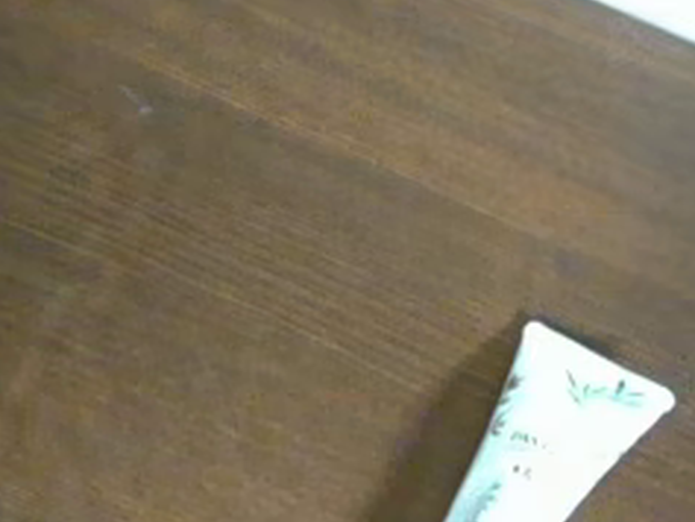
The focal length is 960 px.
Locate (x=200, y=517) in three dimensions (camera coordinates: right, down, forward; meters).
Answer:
(-0.070, 0.122, 0.439)

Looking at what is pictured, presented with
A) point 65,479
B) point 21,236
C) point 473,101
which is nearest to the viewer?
point 65,479

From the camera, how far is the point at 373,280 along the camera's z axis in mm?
497

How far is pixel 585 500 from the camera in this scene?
0.482 m

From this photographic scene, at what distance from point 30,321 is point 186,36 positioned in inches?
6.97

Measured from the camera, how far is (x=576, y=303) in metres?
0.516

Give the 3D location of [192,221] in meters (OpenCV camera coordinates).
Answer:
(-0.080, -0.020, 0.487)

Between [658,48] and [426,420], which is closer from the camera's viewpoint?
[426,420]

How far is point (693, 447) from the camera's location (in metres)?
0.503

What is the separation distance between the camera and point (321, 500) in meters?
0.454

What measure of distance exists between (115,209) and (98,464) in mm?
130

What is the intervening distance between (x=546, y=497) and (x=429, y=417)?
69mm

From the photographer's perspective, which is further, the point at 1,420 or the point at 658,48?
the point at 658,48

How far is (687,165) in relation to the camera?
21.90 inches

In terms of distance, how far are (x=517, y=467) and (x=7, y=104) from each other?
0.314 m

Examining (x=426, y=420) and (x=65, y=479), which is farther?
(x=426, y=420)

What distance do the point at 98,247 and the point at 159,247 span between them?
3.1cm

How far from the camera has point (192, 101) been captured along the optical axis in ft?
1.670

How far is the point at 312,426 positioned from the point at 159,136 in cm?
17.1

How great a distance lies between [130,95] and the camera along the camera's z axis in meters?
0.503

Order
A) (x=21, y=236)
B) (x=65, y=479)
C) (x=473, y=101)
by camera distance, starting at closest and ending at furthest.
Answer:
(x=65, y=479), (x=21, y=236), (x=473, y=101)

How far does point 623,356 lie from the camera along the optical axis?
1.678ft

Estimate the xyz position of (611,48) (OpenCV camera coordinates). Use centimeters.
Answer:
(14.6, -11.7, 57.1)
